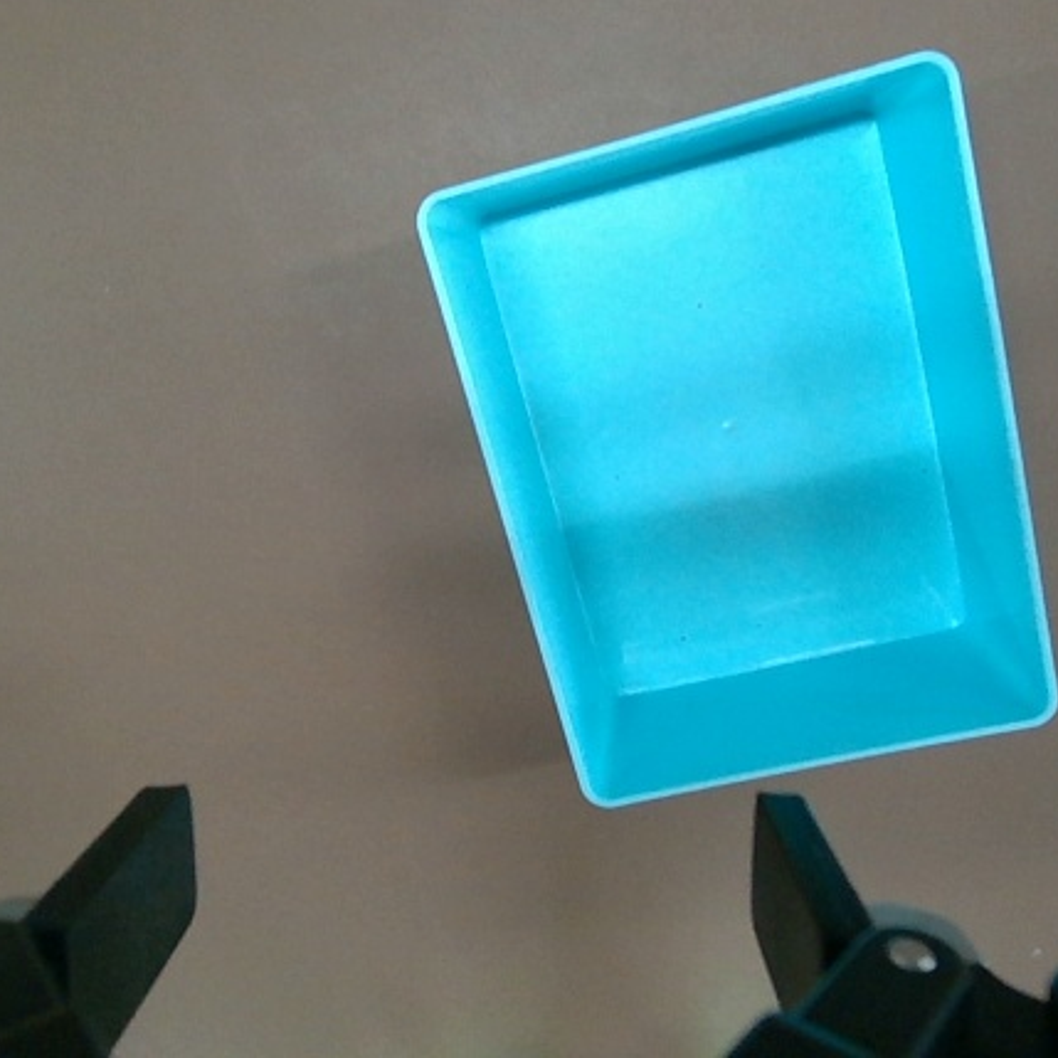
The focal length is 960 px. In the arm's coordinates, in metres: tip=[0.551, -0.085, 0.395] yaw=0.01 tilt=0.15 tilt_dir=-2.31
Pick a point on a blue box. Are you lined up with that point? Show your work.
Blue box: pixel (723, 324)
Going straight down, the gripper lands at: (589, 422)
Offset right in the picture: about 0.075 m
Offset up in the picture: about 0.056 m
Picture right, in the arm's axes = (cos(yaw), sin(yaw)) = (cos(0.01), sin(0.01)) = (1.000, 0.010)
Picture up, in the arm's axes = (-sin(yaw), cos(yaw)) = (-0.010, 1.000)
Move = offset right * picture right + offset up * picture up = 0.075 * (1.000, 0.010) + 0.056 * (-0.010, 1.000) = (0.074, 0.057) m
New position = tip + move = (0.551, -0.085) + (0.074, 0.057) = (0.625, -0.028) m
Distance to move = sqrt(0.074^2 + 0.057^2) = 0.093 m
Lined up (within 0.02 m)? 0.093 >= 0.02, so no
